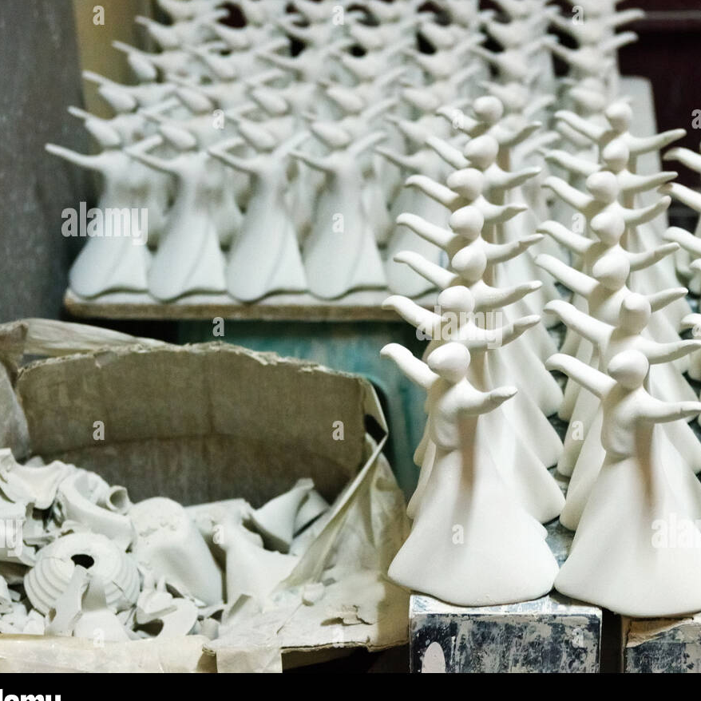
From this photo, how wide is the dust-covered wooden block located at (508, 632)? Side to side, the width of the dust-covered wooden block located at (508, 632) is about 0.14 m.
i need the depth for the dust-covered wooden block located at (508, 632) The camera sees the dust-covered wooden block located at (508, 632) at a depth of 1.31 m.
